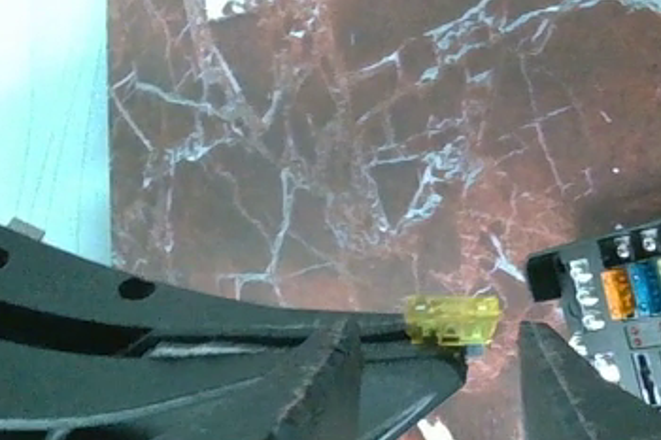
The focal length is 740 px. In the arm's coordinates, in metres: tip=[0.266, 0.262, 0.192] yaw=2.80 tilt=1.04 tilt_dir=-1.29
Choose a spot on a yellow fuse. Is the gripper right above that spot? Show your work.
Yellow fuse: at (452, 320)
Where the gripper would land: (453, 325)
Offset right in the image ≈ 0.000 m
Offset up in the image ≈ 0.001 m
Image right, in the arm's axes = (cos(yaw), sin(yaw)) = (cos(2.80), sin(2.80)) = (-0.942, 0.335)
Image up, in the arm's axes = (-sin(yaw), cos(yaw)) = (-0.335, -0.942)
Move = offset right · image right + offset up · image up = 0.000 · (-0.942, 0.335) + 0.001 · (-0.335, -0.942) = (0.000, -0.001) m
Goal = tip + move = (0.266, 0.262) + (0.000, -0.001) = (0.266, 0.261) m
Distance to move = √(0.000² + (-0.001)²) = 0.001 m
Lined up (within 0.02 m)? 0.001 < 0.02, so yes
